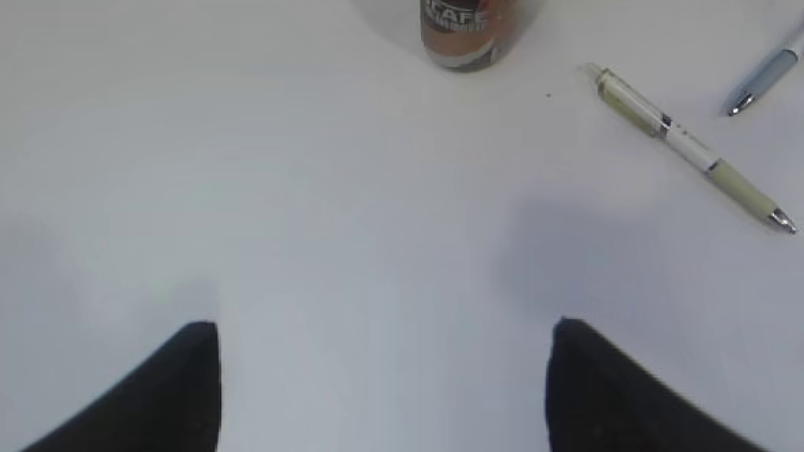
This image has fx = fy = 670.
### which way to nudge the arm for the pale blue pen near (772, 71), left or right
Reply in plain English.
To line up with the pale blue pen near (772, 71), the gripper must shift right.

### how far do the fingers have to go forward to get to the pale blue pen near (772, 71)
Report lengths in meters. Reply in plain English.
Moving straight along its axis, the tool tip reaches the level of the pale blue pen near (772, 71) after 0.302 meters.

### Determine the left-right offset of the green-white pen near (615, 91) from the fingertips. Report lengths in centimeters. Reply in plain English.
Centering the tool tip on the green-white pen near (615, 91) calls for a sideways translation of 14.4 centimeters right.

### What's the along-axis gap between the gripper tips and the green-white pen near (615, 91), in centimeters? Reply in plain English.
The fingertips would come level with the green-white pen near (615, 91) after a forward move of 30.1 centimeters.

